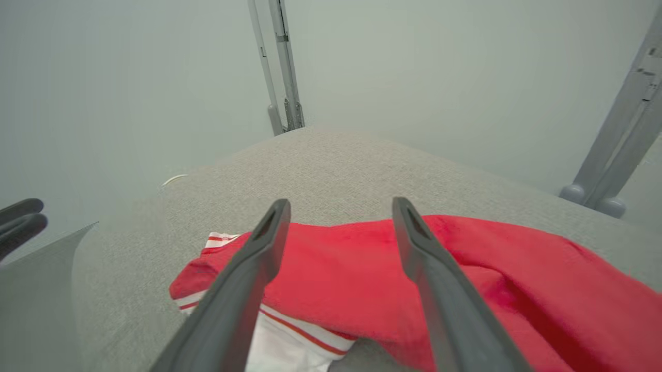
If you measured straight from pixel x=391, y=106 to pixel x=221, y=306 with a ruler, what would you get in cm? About 74.2 centimeters.
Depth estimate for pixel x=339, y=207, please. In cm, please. About 31.1 centimeters.
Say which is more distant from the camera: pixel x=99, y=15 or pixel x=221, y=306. Pixel x=99, y=15.
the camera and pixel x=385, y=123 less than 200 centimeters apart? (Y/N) Y.
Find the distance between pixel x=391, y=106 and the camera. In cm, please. About 73.0 centimeters.
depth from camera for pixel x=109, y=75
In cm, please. About 70.7 centimeters.
